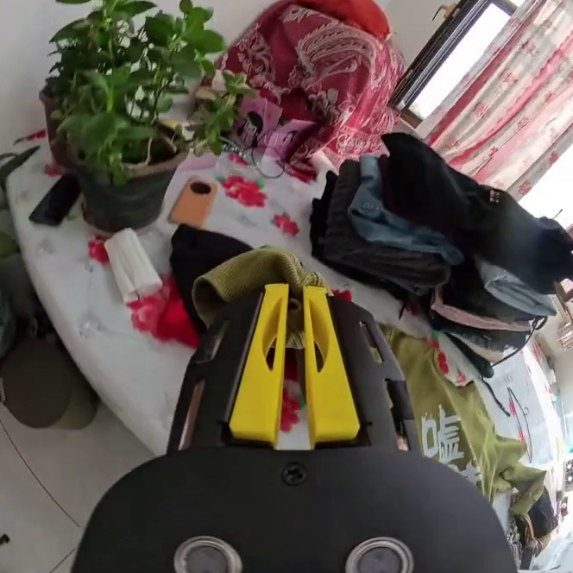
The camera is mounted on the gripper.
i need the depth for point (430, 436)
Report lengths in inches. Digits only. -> 18
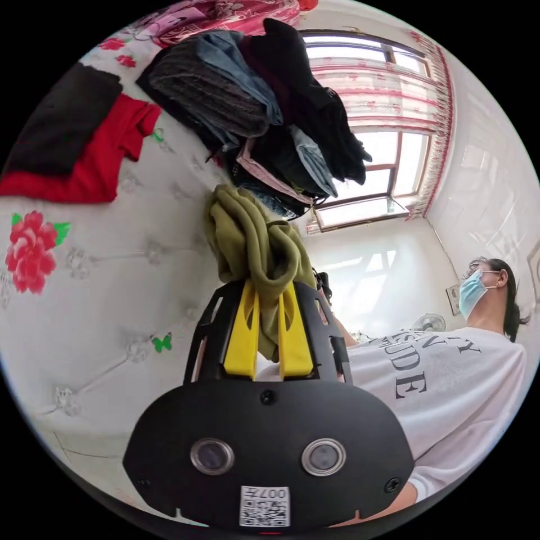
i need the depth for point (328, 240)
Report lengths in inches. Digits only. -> 106
